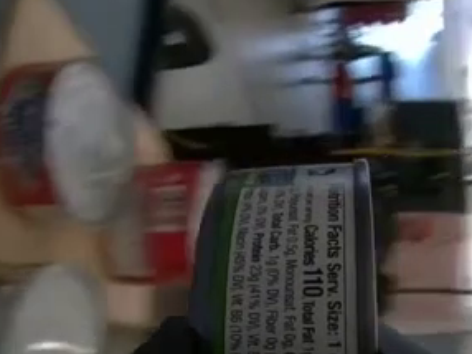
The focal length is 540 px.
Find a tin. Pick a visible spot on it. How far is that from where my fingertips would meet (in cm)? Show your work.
Where the fingertips would meet: at (270, 338), depth ≈ 10.9 cm
Tin: at (287, 343), depth ≈ 9.3 cm
Ahead = object depth - fingertip depth = 9.3 - 10.9 = -1.6 cm
Right of the fingertips ≈ 0.2 cm
Down from the fingertips ≈ -0.2 cm
Distance = √(ahead² + right² + down²) = √((-1.6)² + 0.2² + (-0.2)²) = 1.6 cm
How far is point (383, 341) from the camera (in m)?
0.090
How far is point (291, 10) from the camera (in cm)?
411.5
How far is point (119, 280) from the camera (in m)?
0.359
